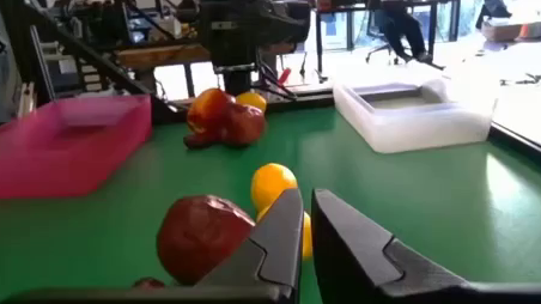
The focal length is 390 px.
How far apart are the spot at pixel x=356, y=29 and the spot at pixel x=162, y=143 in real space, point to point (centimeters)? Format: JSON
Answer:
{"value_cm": 335.1}
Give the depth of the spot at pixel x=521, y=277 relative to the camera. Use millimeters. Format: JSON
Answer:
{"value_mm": 305}
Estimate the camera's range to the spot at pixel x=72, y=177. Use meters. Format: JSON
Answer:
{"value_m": 0.496}
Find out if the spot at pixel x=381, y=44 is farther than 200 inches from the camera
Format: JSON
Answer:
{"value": false}
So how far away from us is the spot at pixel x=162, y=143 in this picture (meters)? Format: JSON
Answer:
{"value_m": 0.640}
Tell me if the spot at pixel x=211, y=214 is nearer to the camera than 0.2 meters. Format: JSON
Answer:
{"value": false}
